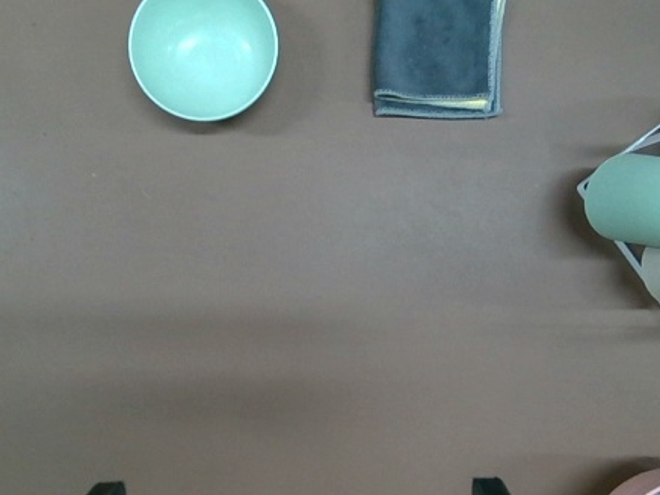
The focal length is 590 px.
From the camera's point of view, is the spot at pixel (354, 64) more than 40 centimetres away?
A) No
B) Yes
B

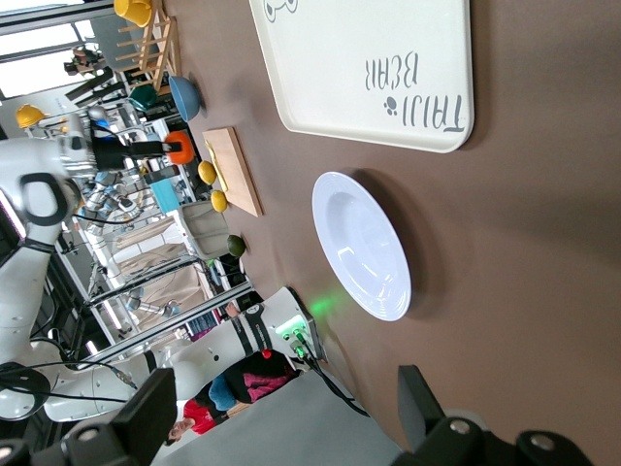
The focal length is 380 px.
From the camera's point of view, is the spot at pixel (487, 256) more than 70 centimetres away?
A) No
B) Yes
A

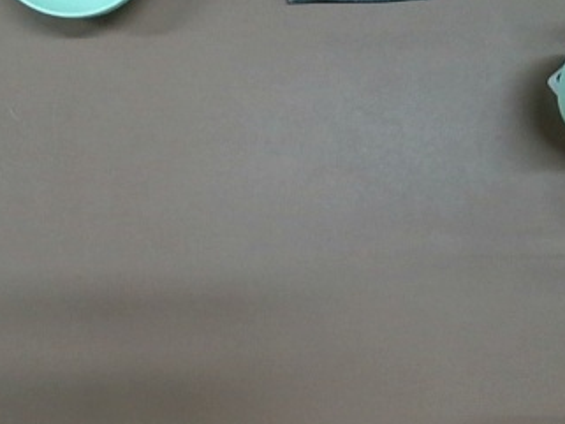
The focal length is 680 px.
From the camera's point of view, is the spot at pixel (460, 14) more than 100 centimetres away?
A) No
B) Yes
A

